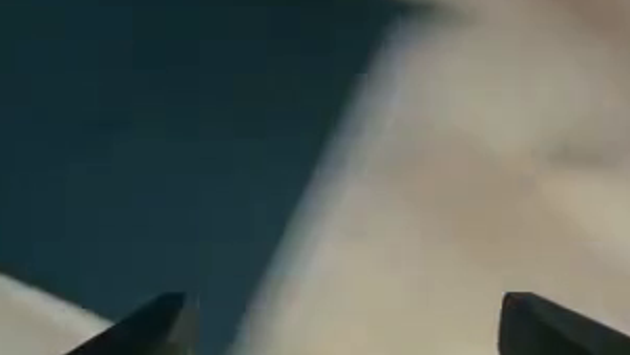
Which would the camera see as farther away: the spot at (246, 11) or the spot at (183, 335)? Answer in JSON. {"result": "spot at (246, 11)"}
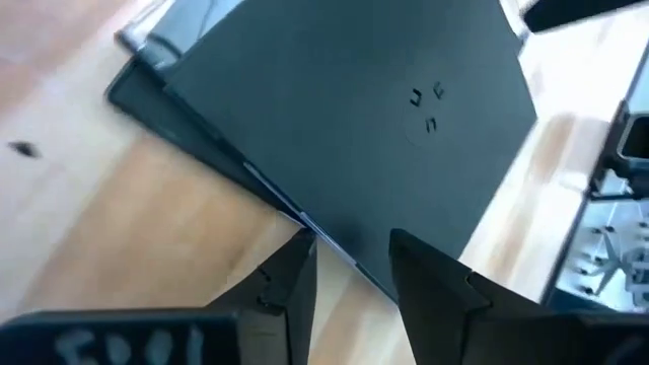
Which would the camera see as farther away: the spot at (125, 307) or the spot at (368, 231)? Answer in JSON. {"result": "spot at (368, 231)"}
